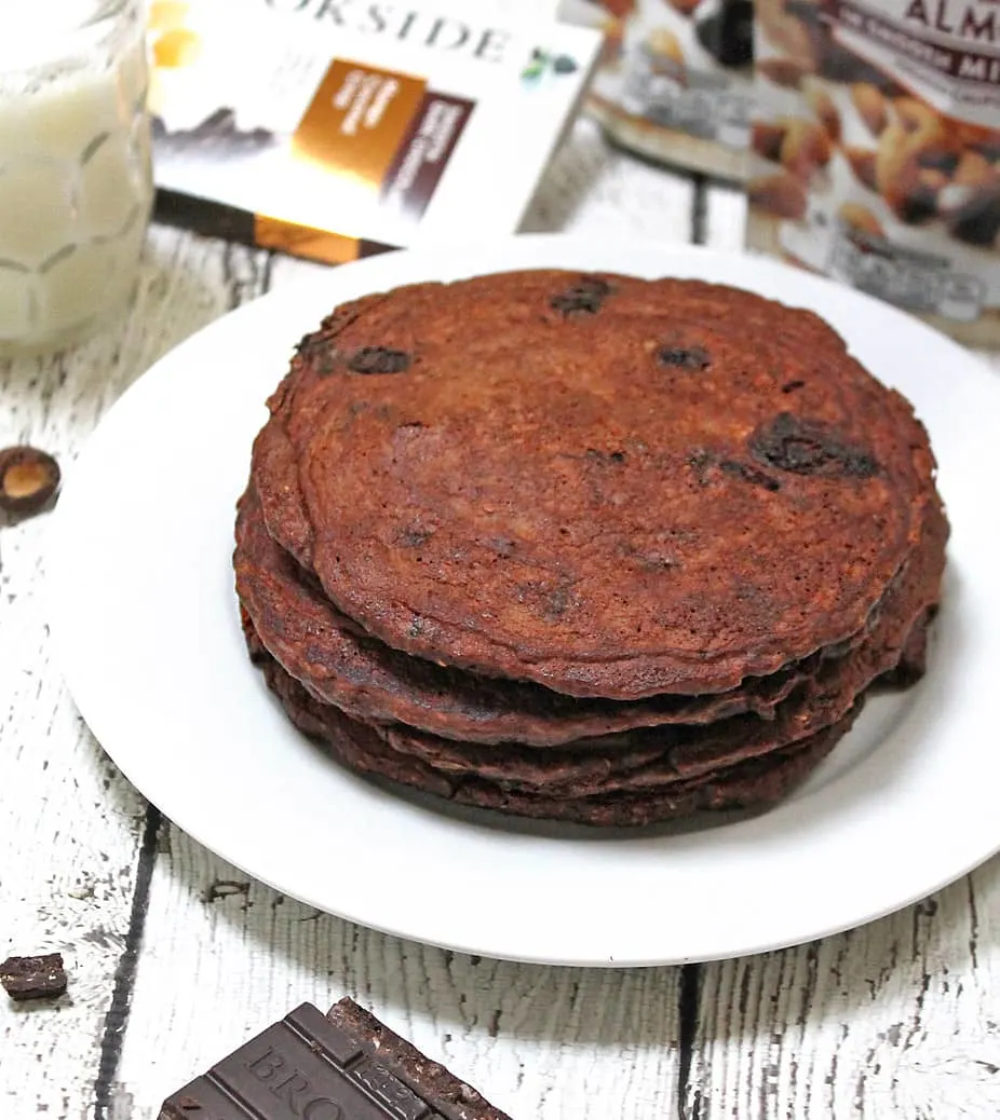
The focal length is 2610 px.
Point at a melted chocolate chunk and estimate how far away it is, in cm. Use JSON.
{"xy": [810, 449], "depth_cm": 53.8}
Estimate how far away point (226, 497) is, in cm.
57.6
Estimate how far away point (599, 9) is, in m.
0.718
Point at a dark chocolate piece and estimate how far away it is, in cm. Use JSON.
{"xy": [379, 359], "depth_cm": 55.6}
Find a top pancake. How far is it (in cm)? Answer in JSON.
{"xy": [595, 478], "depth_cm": 52.6}
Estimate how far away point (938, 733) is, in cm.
53.2
